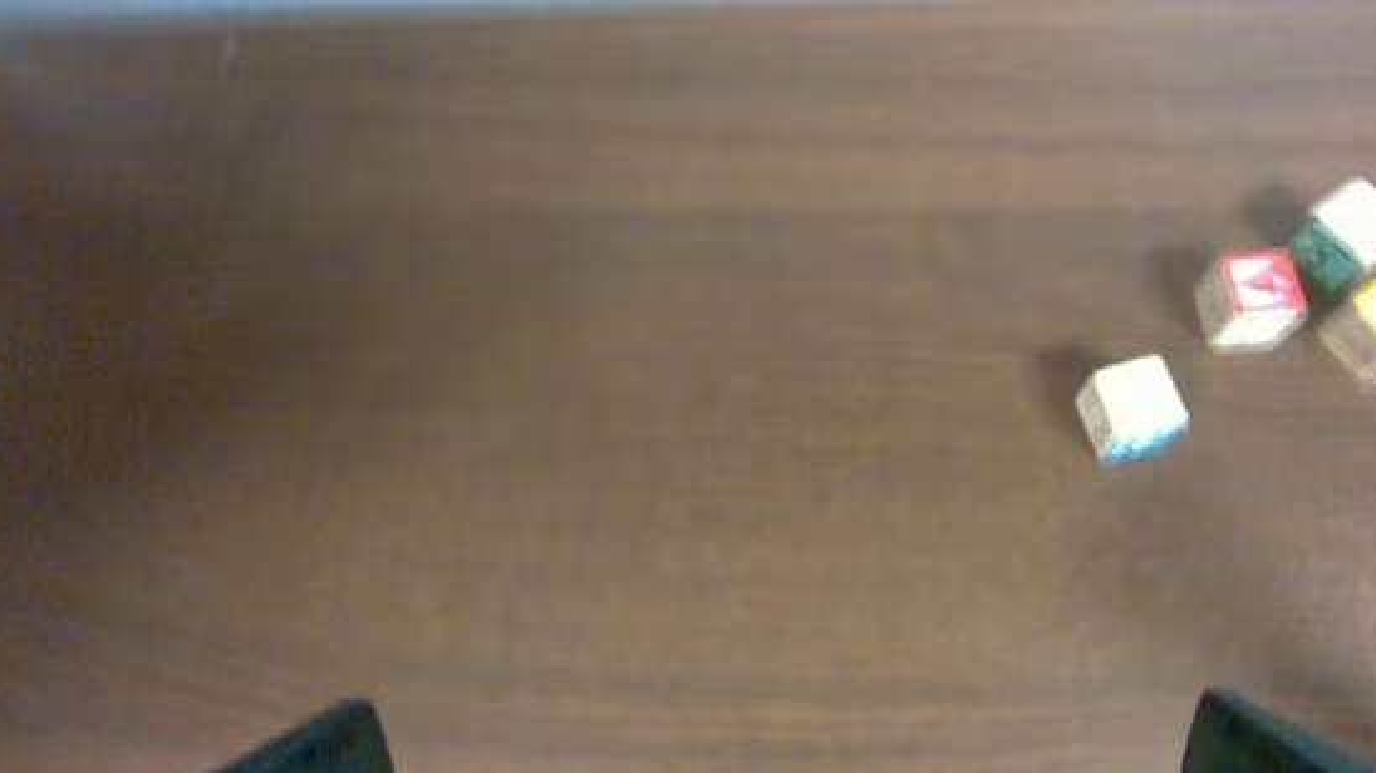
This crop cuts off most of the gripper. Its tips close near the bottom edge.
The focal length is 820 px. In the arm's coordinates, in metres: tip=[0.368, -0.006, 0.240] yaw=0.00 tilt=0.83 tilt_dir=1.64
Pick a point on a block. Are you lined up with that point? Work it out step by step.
Block: at (1128, 400)
Going straight down, the gripper lands at: (836, 764)
Error right in the image ~ 0.123 m
Error up in the image ~ 0.141 m
Image right, in the arm's axes = (cos(yaw), sin(yaw)) = (cos(0.00), sin(0.00)) = (1.000, 0.000)
Image up, in the arm's axes = (-sin(yaw), cos(yaw)) = (0.000, 1.000)
Move = error right * image right + error up * image up = 0.123 * (1.000, 0.000) + 0.141 * (0.000, 1.000) = (0.123, 0.141) m
New position = tip + move = (0.368, -0.006) + (0.123, 0.141) = (0.491, 0.135) m
Distance to move = sqrt(0.123**2 + 0.141**2) = 0.187 m
Lined up (within 0.02 m)? 0.187 >= 0.02, so no
